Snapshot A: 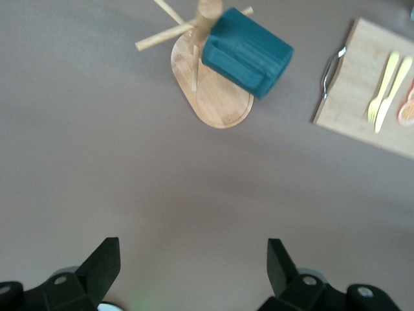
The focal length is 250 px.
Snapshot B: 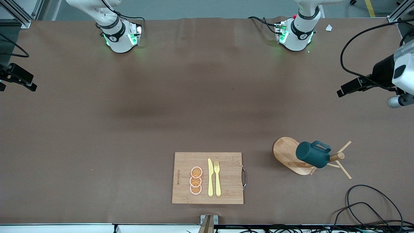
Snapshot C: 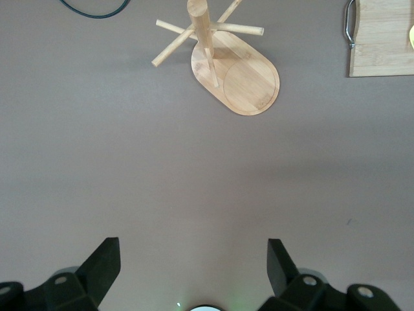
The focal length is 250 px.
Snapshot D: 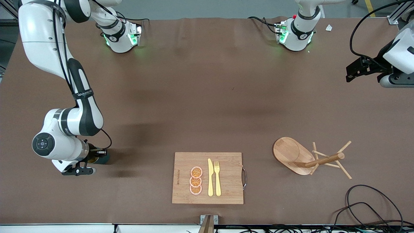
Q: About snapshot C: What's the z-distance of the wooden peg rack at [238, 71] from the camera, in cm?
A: 56.8
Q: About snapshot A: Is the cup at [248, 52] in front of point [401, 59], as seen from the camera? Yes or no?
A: Yes.
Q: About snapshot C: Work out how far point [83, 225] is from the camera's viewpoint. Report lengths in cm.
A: 67.5
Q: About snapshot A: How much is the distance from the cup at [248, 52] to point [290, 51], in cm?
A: 5.6
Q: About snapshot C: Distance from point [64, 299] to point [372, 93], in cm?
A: 67.9
